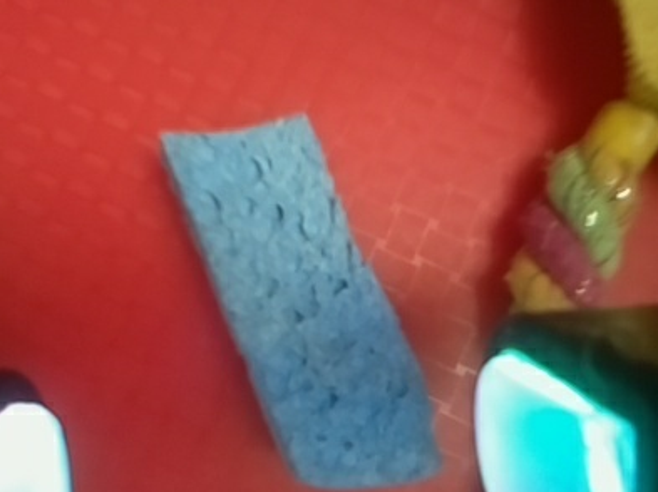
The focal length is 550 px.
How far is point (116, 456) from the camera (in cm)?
10.2
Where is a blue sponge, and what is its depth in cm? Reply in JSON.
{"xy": [307, 310], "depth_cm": 9.4}
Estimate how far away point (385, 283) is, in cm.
10.7
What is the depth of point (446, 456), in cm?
10.3
